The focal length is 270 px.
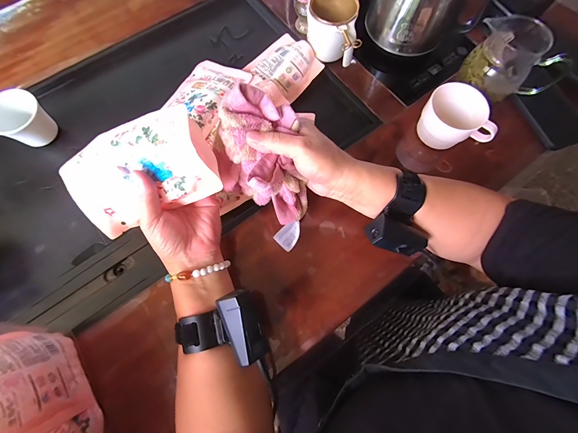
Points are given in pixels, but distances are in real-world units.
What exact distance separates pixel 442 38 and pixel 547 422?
1.759 ft

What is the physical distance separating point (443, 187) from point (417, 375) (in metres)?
0.199

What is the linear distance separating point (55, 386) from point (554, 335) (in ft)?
1.463

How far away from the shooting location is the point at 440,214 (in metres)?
0.304

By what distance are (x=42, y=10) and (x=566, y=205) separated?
191.1cm

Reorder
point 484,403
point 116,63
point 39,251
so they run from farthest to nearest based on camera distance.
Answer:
point 116,63, point 39,251, point 484,403

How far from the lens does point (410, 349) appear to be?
0.923 feet

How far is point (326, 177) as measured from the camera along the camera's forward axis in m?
0.287

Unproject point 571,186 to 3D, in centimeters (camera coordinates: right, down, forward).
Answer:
(128.3, -13.8, 122.1)

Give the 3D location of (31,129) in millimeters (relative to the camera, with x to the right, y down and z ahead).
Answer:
(-380, -128, 396)

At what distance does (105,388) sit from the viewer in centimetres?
32.4

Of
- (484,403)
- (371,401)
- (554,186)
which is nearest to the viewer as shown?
(484,403)

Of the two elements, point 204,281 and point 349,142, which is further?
point 349,142

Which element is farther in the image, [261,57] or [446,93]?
[261,57]

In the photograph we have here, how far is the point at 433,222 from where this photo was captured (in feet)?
1.020

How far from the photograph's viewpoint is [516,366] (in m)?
0.201

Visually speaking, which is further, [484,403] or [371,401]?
[371,401]

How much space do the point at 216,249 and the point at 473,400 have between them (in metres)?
0.265

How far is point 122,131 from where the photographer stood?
275 mm

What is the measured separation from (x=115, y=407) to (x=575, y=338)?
0.459m

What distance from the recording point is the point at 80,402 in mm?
283

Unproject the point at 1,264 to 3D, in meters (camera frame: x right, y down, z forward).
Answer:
(-0.400, 0.066, 0.373)

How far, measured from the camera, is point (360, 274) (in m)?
0.361
